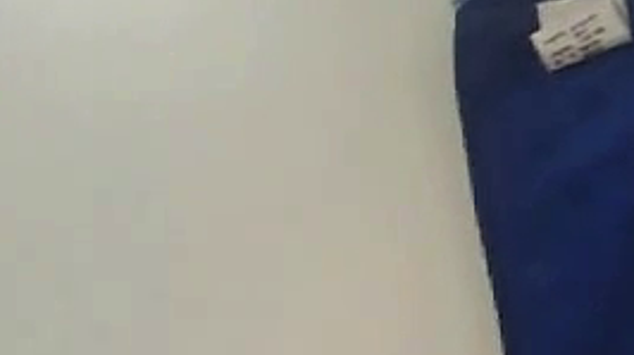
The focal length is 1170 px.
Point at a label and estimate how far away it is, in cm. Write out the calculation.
Position in the image: (580, 32)
Opposite edges: (529, 38), (630, 18)
Size in pixels = √((630 - 529)² + (38 - 18)²) = 103 px
Actual size ≈ 2.9 cm
Depth = focal length · actual size / size in pixels = 1170 · 2.9 / 103 = 32.9 cm
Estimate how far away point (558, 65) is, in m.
0.336
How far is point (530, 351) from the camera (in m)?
0.318
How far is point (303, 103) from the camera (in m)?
0.354
